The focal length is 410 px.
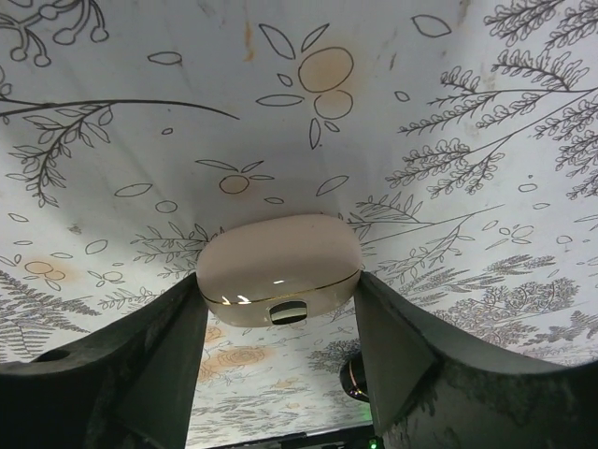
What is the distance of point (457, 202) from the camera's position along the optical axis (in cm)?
14.0

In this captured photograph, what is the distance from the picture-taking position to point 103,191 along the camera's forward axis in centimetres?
11.3

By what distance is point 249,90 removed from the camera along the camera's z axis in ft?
0.310

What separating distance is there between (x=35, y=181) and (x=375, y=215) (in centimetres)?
10.3

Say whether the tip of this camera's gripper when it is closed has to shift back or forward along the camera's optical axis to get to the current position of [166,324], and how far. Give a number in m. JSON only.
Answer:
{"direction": "back", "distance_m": 0.056}

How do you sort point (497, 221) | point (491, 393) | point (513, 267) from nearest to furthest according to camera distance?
point (491, 393) < point (497, 221) < point (513, 267)

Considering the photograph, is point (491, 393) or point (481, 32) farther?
point (481, 32)

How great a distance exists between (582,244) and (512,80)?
0.358ft

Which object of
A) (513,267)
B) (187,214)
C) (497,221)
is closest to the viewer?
(187,214)

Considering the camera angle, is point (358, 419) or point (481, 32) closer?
point (481, 32)

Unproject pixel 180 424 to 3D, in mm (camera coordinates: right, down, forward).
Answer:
(-31, 52, 103)

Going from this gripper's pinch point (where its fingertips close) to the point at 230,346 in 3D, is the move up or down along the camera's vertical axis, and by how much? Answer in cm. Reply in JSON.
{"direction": "down", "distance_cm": 4.5}

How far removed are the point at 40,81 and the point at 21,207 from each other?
4.5 cm

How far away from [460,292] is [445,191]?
3.24 inches

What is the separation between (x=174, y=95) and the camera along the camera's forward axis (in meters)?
0.093

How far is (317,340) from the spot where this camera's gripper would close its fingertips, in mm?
86

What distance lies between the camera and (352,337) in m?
0.225

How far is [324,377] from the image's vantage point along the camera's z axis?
0.907ft

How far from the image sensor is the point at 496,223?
15.4cm

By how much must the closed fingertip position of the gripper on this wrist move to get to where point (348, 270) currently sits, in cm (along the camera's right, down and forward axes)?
(2.2, -0.5, -2.1)

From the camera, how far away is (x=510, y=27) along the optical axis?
92 mm

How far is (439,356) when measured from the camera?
0.235 ft

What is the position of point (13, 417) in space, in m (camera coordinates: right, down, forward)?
(-0.033, 0.022, 0.044)

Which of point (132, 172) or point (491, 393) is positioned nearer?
point (491, 393)

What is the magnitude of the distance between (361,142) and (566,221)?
3.98 inches

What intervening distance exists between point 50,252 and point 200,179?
6.1 centimetres

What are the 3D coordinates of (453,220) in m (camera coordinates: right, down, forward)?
(0.056, -0.001, 0.148)
